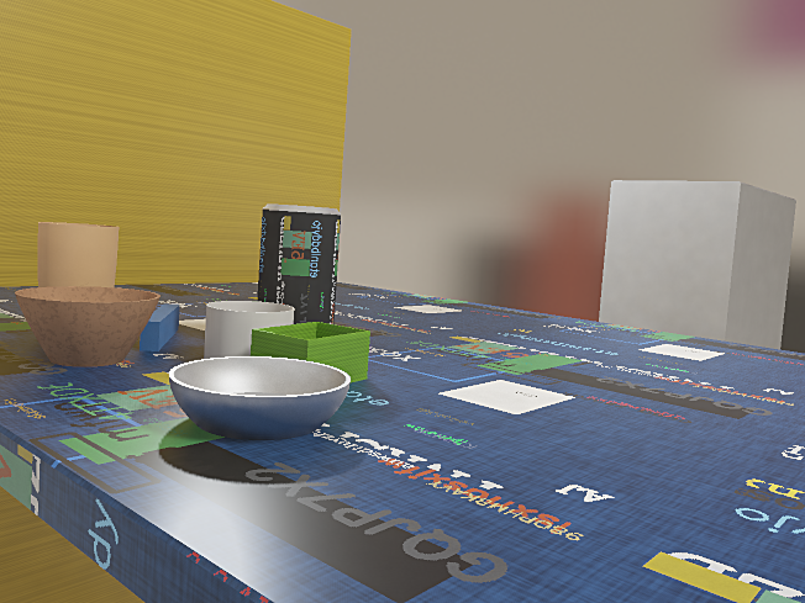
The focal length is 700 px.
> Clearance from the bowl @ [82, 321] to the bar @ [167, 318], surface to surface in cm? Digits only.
1.1
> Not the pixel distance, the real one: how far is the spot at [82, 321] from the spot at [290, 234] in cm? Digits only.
17.1
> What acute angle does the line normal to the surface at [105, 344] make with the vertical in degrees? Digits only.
61
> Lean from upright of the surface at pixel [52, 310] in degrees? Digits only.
21
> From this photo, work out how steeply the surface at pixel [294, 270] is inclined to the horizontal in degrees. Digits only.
90
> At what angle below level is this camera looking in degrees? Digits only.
6
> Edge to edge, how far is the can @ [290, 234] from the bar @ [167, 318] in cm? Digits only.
7.3
